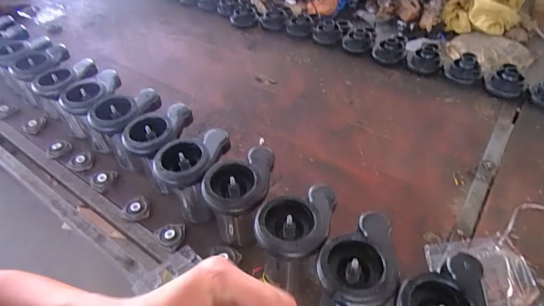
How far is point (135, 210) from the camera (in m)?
0.828
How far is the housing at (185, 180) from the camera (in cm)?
77.8
